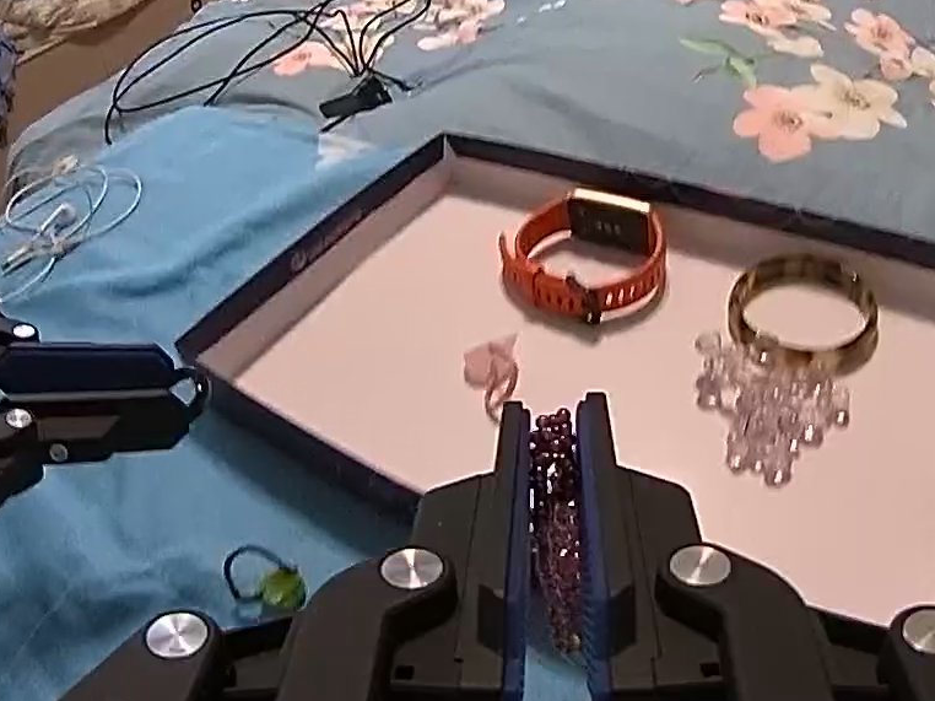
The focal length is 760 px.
What does the orange watch measure across? (in cm) 7.0 cm.
At what distance from the camera does the light blue flowered cloth located at (907, 28) appear? (in cm) 74.3 cm.
